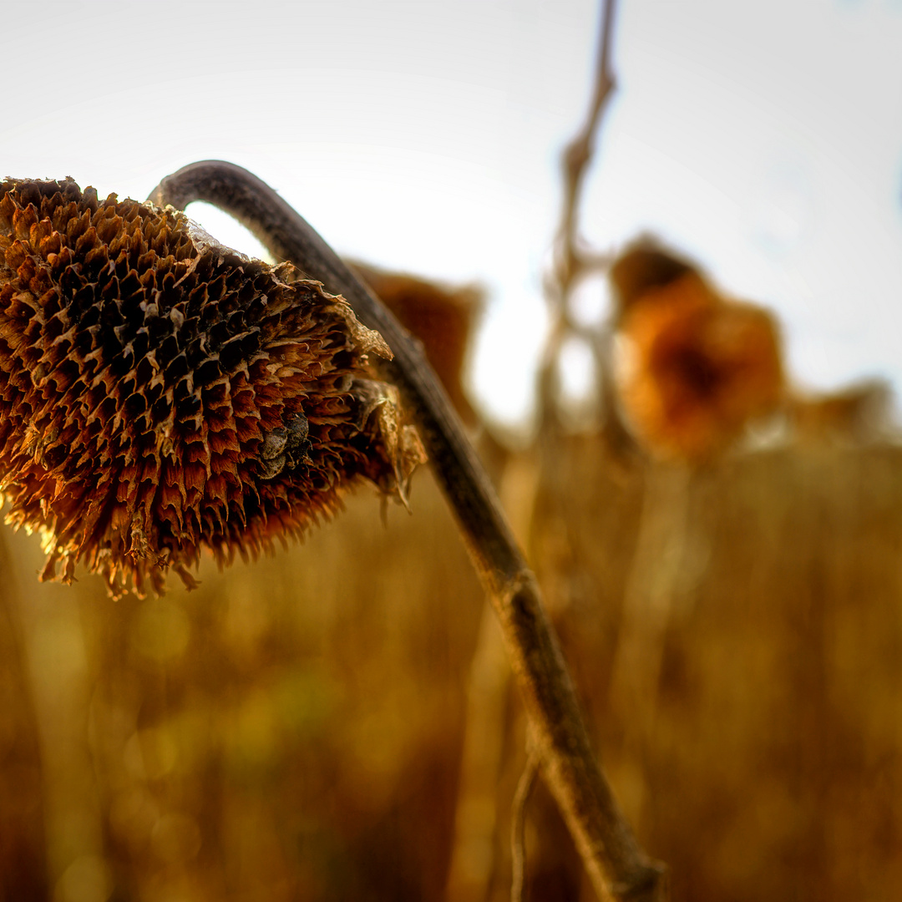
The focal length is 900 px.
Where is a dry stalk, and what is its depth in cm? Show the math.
Location: (475, 526)
Endpoints: (236, 166), (656, 898)
Size in pixels = √((656 − 236)² + (898 − 166)²) = 844 px
Real size ≈ 20.0 cm
Distance from the camera = focal length × real size ÷ size in pixels = 900 × 20.0 ÷ 844 = 21.3 cm
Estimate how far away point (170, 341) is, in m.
0.209
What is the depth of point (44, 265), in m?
0.204
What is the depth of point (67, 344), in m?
0.208
